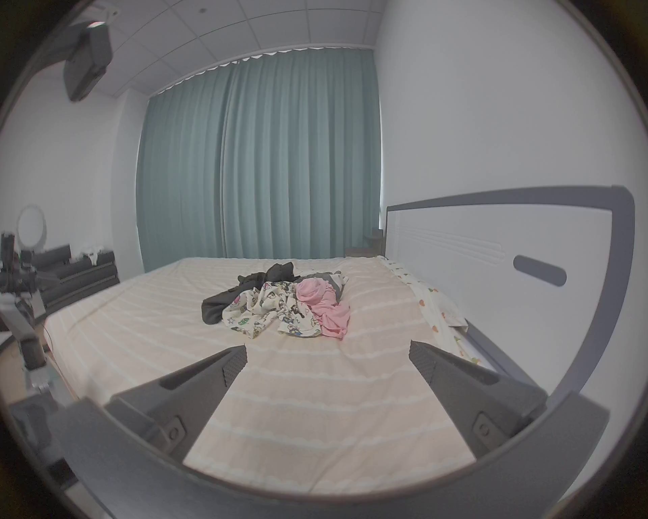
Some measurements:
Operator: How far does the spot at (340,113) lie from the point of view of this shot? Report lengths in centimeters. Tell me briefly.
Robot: Along the camera's viewing axis, the spot at (340,113) is 148.1 centimeters out.
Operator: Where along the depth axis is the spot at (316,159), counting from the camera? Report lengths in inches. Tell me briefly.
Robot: The z-distance from the camera to the spot at (316,159) is 63.3 inches.
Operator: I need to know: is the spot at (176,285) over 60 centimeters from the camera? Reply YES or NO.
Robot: YES
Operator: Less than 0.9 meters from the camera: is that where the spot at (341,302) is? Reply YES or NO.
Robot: YES
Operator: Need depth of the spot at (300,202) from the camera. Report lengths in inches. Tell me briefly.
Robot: From the lens, the spot at (300,202) is about 67.3 inches away.
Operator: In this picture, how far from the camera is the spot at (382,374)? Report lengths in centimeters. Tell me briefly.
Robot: The distance between the lens and the spot at (382,374) is 34.7 centimeters.
